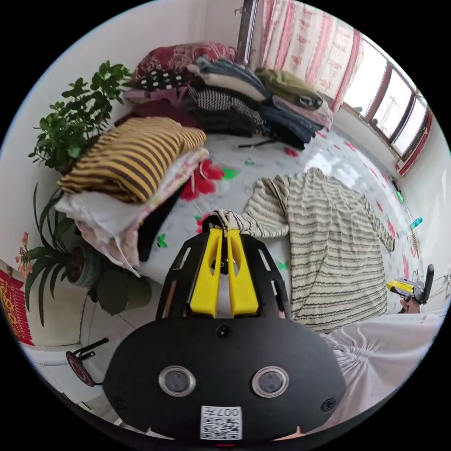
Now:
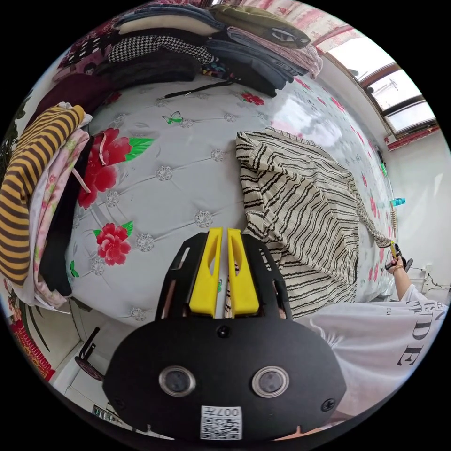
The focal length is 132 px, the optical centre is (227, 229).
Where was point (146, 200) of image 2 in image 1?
[239, 205]
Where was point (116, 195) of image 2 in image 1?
[216, 198]
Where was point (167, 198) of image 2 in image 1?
[252, 206]
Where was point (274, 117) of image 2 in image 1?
[306, 165]
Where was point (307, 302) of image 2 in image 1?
[346, 290]
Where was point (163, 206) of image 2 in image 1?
[249, 209]
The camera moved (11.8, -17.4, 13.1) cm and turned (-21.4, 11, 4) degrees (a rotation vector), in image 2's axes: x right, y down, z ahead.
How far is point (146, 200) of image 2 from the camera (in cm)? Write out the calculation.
In image 1: (239, 205)
Lens distortion: too large to triangulate
Estimated depth ~ 24.4 cm
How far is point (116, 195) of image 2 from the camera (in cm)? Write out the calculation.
In image 1: (216, 198)
Lens distortion: too large to triangulate
Estimated depth ~ 22.4 cm
